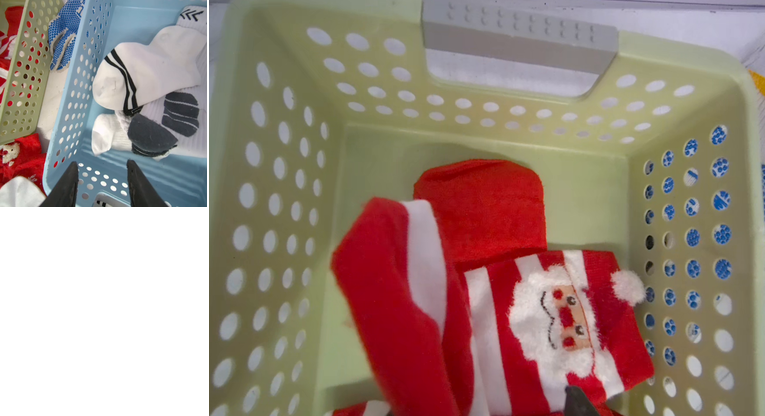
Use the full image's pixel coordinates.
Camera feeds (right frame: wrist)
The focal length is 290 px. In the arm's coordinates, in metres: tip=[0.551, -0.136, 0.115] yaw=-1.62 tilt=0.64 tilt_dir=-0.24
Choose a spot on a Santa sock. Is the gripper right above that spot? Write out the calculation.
Santa sock: at (557, 324)
Spot straight below the gripper: (484, 367)
Gap right in the image ≈ 0.038 m
Gap up in the image ≈ 0.017 m
Image right, in the arm's axes = (cos(yaw), sin(yaw)) = (cos(-1.62), sin(-1.62)) = (-0.049, -0.999)
Image up, in the arm's axes = (-sin(yaw), cos(yaw)) = (0.999, -0.049)
Move = gap right · image right + gap up · image up = 0.038 · (-0.049, -0.999) + 0.017 · (0.999, -0.049) = (0.015, -0.039) m
Target = tip + move = (0.551, -0.136) + (0.015, -0.039) = (0.566, -0.175) m
Length of the move = √(0.015² + (-0.039)²) = 0.042 m
Lined up (within 0.02 m)? 0.042 ≥ 0.02, so no
